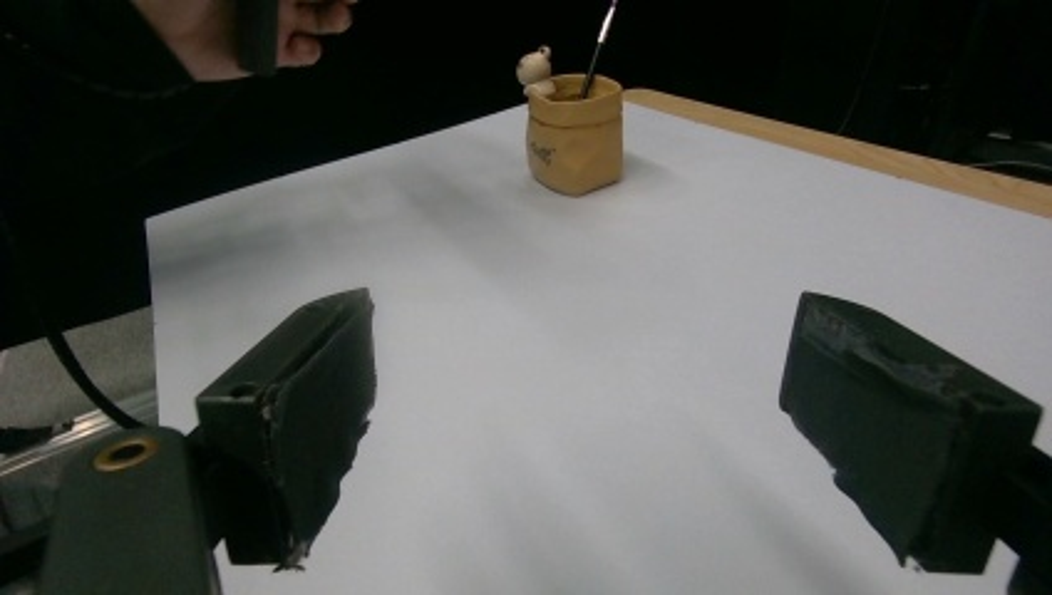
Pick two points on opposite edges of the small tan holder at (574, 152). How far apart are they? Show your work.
True size: about 7.4 cm
Opposite edges: (527, 135), (621, 135)
Apparent size = 621 - 527 = 94 px
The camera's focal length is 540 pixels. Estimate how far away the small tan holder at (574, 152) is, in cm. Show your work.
Distance = focal length * true size / apparent size = 540 * 7.4 / 94 = 42.5 cm
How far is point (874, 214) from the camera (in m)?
0.360
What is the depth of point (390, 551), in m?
0.206
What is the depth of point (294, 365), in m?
0.072
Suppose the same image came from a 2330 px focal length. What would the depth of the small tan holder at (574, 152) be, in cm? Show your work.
Distance = focal length * true size / apparent size = 2330 * 7.4 / 94 = 183.4 cm
